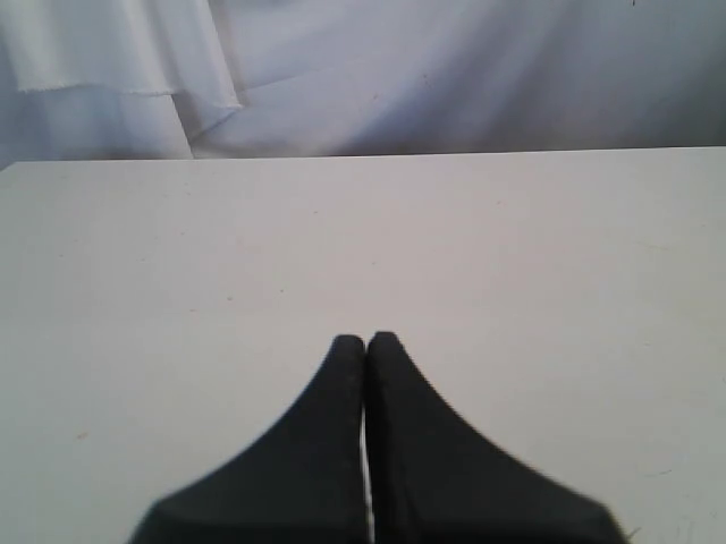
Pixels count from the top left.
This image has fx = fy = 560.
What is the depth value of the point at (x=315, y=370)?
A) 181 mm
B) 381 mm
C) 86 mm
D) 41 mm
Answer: B
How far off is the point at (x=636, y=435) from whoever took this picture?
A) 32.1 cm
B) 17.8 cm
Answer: A
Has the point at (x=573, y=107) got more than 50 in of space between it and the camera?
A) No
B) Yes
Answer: A
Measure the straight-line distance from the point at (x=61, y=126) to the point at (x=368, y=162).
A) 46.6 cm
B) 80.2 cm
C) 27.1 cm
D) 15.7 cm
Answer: A
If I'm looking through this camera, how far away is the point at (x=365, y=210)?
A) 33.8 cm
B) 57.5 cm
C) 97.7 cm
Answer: B
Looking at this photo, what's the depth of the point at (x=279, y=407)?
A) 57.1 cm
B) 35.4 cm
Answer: B
